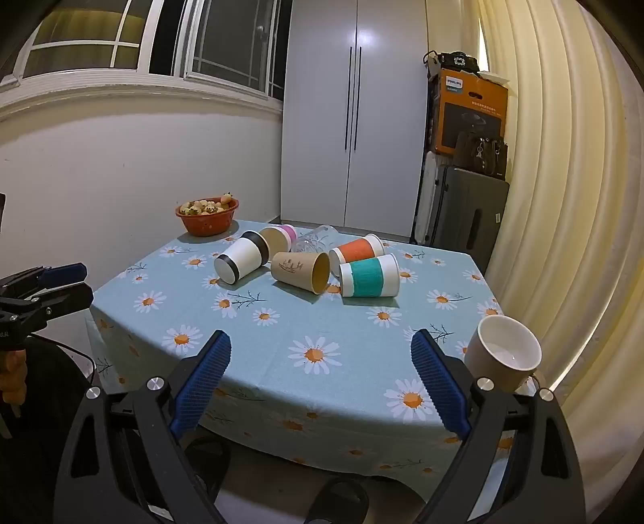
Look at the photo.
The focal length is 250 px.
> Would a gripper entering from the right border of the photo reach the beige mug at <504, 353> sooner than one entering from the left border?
yes
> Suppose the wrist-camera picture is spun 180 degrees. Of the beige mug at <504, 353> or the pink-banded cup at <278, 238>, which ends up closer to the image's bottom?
the pink-banded cup
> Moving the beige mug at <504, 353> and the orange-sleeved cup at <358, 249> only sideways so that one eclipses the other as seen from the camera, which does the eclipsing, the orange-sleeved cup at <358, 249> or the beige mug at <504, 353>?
the beige mug
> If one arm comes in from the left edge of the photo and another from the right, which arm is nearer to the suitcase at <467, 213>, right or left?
right
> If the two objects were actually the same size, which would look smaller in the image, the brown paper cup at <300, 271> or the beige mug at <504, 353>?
the brown paper cup
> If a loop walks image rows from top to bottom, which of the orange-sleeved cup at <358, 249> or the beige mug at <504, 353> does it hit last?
the beige mug
